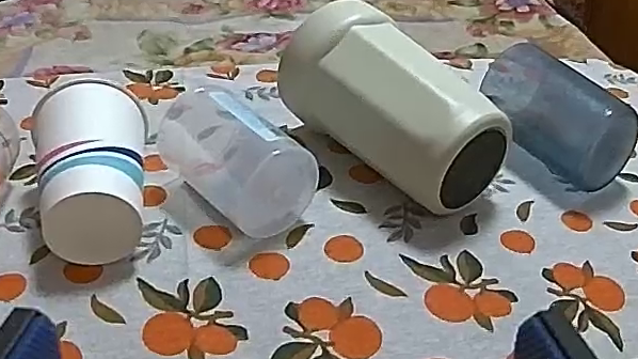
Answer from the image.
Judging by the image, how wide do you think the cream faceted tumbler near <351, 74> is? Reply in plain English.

I'd say 3 inches.

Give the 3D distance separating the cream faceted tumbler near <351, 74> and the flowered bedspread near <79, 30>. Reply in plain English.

It's about 41 inches.

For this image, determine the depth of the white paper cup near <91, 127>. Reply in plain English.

Depth: 13 inches.

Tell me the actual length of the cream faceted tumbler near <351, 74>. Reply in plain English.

I'd say 6 inches.

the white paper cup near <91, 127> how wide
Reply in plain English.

It measures about 2 inches.

